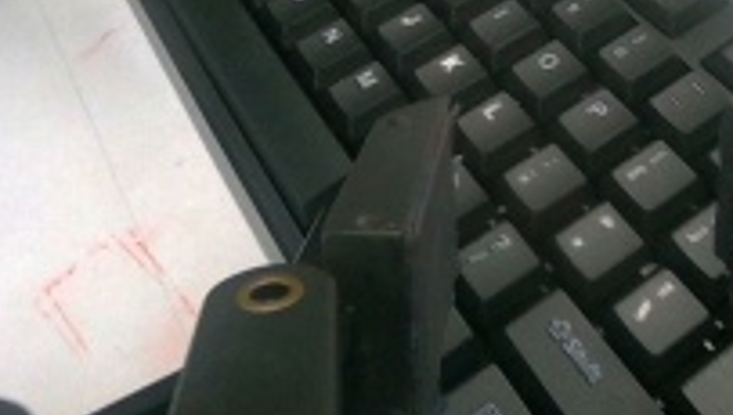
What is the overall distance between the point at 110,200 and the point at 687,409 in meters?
0.151

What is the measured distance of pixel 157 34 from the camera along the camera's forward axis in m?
0.228

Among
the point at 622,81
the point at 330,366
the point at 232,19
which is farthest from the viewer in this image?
the point at 232,19

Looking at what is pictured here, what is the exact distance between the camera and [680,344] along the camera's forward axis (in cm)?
14.1

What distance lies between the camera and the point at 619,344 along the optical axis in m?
0.148

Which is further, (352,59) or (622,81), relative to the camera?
(352,59)

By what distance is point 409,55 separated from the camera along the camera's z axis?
0.194 meters

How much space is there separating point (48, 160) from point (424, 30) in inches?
4.26

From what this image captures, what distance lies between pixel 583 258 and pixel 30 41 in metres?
0.187

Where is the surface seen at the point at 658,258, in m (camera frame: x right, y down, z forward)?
(0.059, 0.011, 0.153)

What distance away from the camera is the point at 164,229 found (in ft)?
0.686

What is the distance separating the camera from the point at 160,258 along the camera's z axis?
0.205 metres

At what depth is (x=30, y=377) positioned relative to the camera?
0.643 feet

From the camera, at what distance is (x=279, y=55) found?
21.1cm

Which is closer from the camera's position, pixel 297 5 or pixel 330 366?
pixel 330 366

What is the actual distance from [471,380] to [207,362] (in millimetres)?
91

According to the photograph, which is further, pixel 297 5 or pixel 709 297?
pixel 297 5

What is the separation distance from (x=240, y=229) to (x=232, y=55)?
45mm

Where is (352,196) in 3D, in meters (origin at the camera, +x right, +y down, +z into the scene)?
(-0.001, -0.001, 0.082)

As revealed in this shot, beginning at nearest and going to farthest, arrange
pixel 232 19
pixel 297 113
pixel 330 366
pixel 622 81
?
pixel 330 366 < pixel 622 81 < pixel 297 113 < pixel 232 19

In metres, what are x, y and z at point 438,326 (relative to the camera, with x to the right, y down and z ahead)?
(0.008, 0.013, 0.089)

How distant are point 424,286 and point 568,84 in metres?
0.110

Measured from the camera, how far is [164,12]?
0.230 meters
